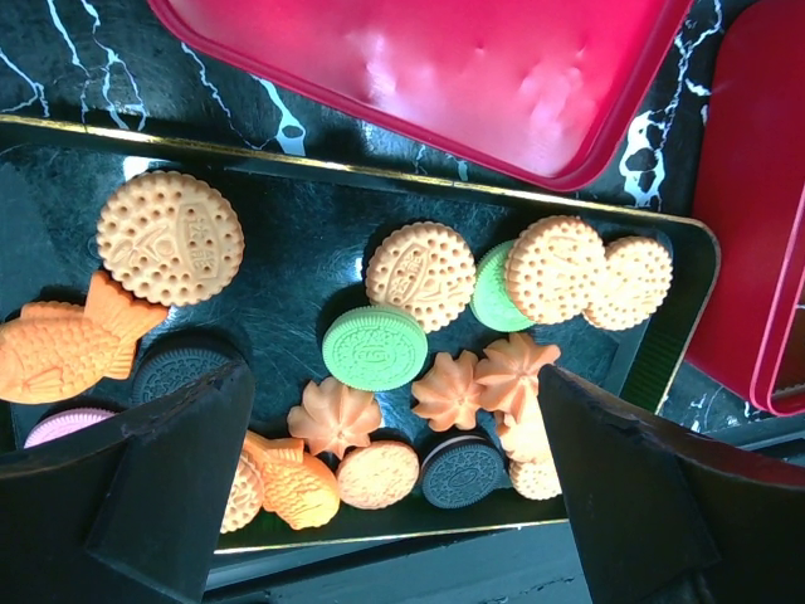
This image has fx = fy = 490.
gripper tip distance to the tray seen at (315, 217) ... 8 cm
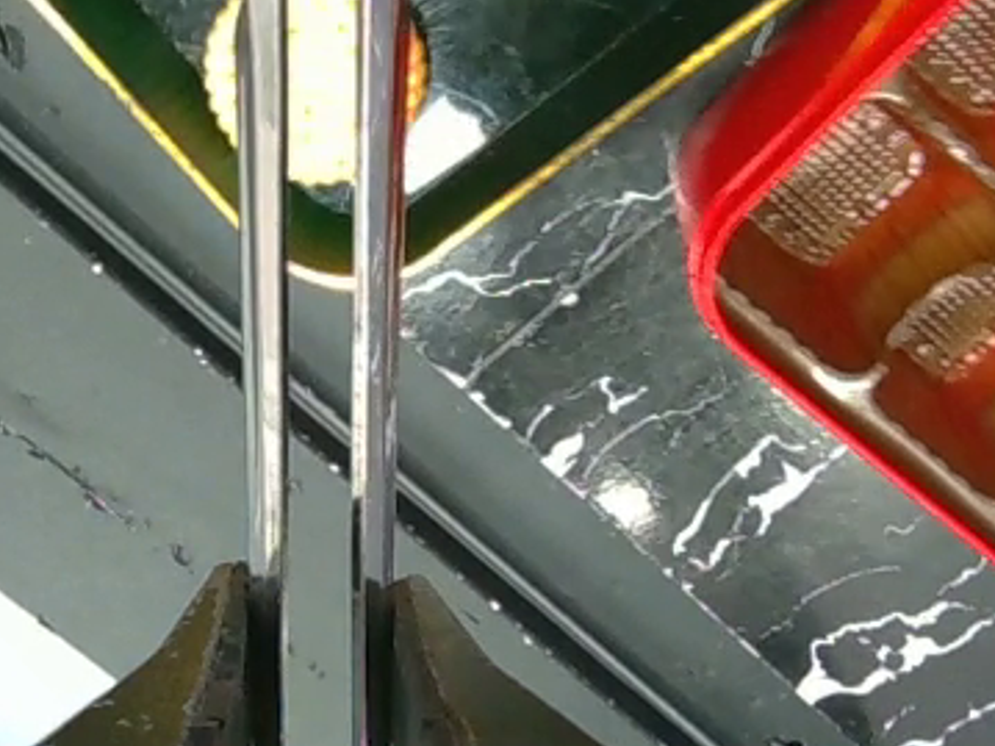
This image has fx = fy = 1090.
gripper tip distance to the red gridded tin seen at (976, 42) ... 18 cm
